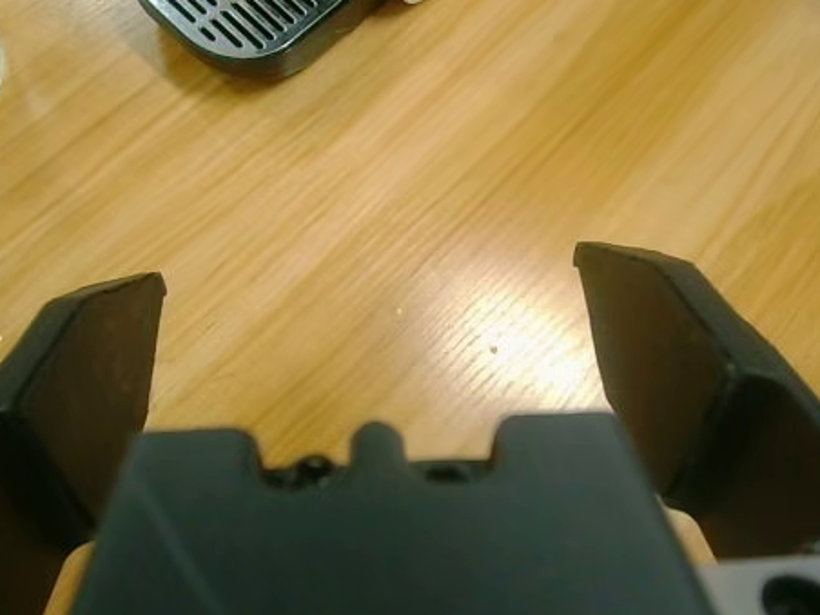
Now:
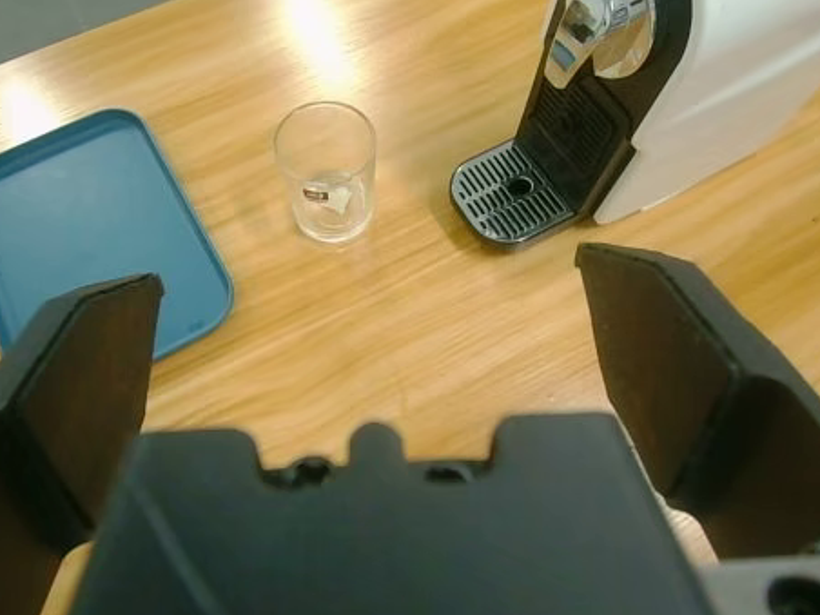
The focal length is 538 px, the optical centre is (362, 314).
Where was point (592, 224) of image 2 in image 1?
[398, 5]
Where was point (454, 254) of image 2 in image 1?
[181, 106]
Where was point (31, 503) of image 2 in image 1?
on the gripper
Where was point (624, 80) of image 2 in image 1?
out of view
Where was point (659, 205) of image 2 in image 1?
out of view
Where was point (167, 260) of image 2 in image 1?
out of view
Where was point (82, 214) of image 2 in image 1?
out of view
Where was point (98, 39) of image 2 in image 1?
out of view
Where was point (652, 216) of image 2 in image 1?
out of view
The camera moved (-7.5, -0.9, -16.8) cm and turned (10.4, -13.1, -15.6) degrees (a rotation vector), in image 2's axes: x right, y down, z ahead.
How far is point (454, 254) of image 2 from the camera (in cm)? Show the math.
Match in image 1: (181, 106)
Lens distortion: small
Without the rotation = (181, 106) rotated by (-10.4, 13.1, 15.6) degrees = (359, 196)
Disparity in x = 359 - 454 = -95 px
Pixels from centre = 359 - 362 = -3 px
Depth = (focal length · move right - pixels from centre · move ahead) / disparity = (538 · (-7.5) - (-3) · (-16.8)) / (-95) = (-4035 - 50.4) / (-95) = -4085.4 / (-95) = 43.0 cm
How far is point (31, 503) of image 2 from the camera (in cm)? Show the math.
Match in image 1: it moves with the camera, so can't triangulate
Depth ≈ 8.0 cm
